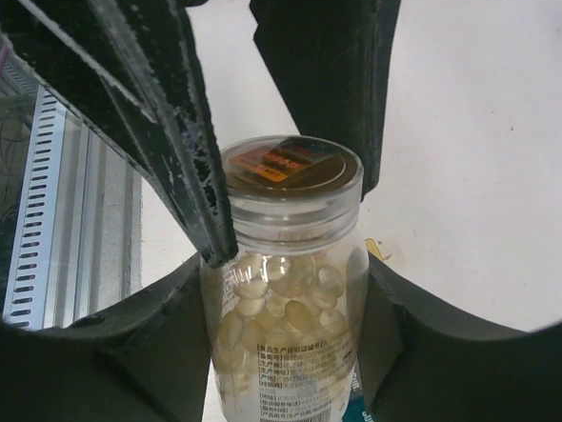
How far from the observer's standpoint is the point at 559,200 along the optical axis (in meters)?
0.37

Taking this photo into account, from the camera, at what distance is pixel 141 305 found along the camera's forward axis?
0.09 meters

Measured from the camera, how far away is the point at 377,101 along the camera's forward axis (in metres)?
0.10

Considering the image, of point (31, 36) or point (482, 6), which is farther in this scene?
point (482, 6)

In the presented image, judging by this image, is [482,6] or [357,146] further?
[482,6]

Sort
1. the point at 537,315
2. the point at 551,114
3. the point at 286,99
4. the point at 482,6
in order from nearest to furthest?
1. the point at 286,99
2. the point at 537,315
3. the point at 551,114
4. the point at 482,6

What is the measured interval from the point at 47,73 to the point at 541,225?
1.374ft

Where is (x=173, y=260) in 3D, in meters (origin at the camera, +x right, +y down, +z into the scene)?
(-0.102, 0.047, 0.357)

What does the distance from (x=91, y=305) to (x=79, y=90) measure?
0.31 metres

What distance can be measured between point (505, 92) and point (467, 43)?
0.08m

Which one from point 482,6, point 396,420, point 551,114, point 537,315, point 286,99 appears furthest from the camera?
point 482,6

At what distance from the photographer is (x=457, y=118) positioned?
1.346ft

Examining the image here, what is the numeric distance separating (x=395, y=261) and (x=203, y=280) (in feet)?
0.90

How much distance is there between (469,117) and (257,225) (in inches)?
15.91

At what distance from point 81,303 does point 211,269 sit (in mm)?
301

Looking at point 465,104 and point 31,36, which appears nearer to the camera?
point 31,36

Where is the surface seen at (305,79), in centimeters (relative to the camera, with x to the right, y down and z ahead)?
(0.7, -4.0, 11.1)

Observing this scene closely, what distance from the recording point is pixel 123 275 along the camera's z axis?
1.163 ft

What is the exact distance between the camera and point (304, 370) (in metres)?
0.10

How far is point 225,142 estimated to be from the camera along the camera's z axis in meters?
0.41

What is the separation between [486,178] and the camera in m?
0.38

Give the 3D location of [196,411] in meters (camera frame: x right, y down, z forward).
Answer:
(-0.025, 0.059, 0.109)

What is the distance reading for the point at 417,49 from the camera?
452 millimetres
